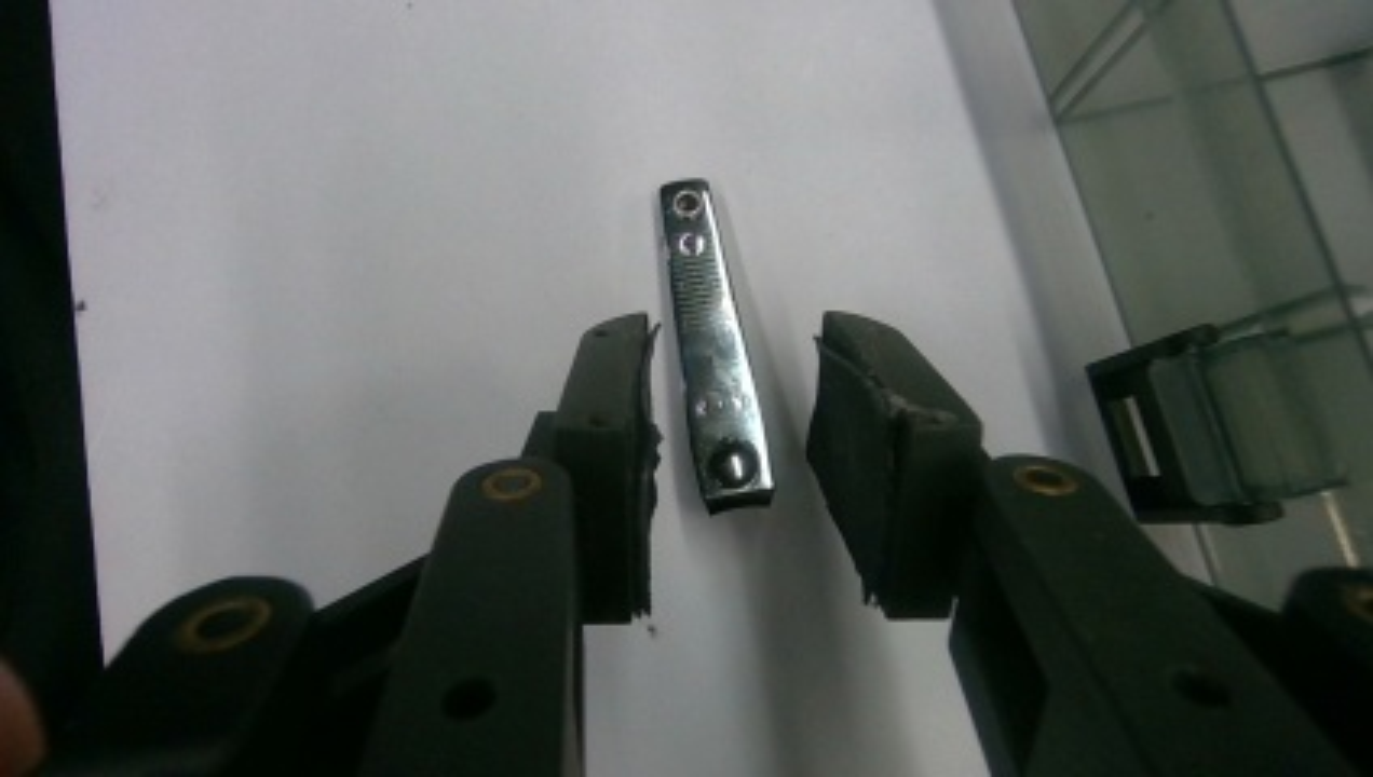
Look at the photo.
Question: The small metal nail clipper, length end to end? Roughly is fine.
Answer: close to 0.06 m

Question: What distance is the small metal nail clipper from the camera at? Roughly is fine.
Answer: Looks like 0.11 m.

